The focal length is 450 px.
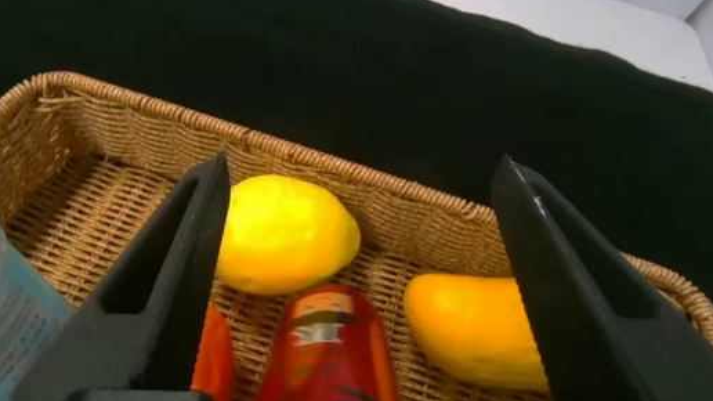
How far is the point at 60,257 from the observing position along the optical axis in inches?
10.10

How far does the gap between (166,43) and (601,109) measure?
1.373ft

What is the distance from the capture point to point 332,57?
41.3cm

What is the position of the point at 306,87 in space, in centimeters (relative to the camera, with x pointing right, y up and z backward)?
(-4.4, 9.7, -38.4)

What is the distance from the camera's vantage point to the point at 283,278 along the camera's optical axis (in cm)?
23.2

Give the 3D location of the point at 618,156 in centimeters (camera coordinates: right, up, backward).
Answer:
(23.7, 4.0, -42.1)

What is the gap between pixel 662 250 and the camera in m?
0.37

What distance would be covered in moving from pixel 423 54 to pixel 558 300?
388 mm

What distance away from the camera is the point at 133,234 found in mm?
274

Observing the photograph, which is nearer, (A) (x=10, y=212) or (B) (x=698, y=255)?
(A) (x=10, y=212)

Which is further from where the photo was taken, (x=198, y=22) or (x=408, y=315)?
(x=198, y=22)

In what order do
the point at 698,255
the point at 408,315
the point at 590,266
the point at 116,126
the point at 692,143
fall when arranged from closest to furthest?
the point at 590,266 → the point at 408,315 → the point at 116,126 → the point at 698,255 → the point at 692,143

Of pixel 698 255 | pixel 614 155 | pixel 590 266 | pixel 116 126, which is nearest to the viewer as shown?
pixel 590 266

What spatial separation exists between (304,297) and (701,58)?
62.4cm

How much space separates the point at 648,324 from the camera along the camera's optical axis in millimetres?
80

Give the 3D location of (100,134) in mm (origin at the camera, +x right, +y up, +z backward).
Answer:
(-168, 43, -281)

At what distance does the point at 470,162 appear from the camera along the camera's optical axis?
37.6cm

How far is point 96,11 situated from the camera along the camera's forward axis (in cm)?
38.6

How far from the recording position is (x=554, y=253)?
0.10 meters

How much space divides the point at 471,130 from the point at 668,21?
43.7cm

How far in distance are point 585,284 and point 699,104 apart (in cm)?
54.0

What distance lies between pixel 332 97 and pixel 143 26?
0.18 meters

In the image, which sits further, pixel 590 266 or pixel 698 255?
pixel 698 255
